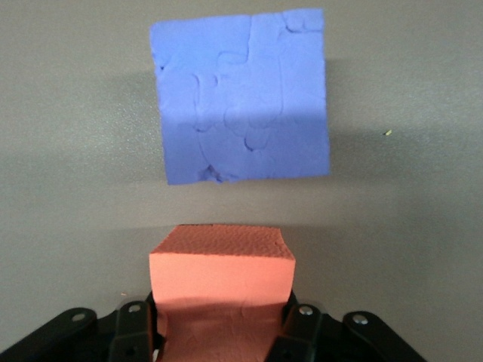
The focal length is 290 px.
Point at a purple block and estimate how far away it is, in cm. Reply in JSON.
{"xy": [240, 78], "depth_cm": 10.2}
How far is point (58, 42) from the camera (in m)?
0.158
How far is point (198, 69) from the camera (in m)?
0.101
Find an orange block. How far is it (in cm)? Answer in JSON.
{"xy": [222, 278], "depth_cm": 12.2}
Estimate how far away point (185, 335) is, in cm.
12.6
